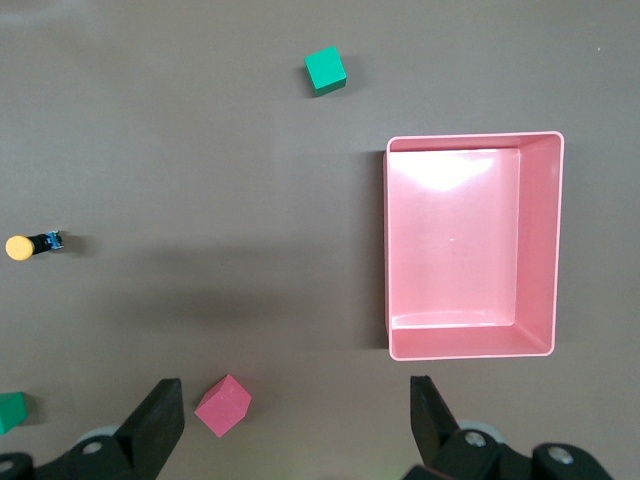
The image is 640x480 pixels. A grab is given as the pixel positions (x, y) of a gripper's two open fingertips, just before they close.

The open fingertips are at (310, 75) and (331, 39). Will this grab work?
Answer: No

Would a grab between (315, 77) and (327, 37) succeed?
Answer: No

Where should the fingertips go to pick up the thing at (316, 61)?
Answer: [[304, 82], [347, 65]]

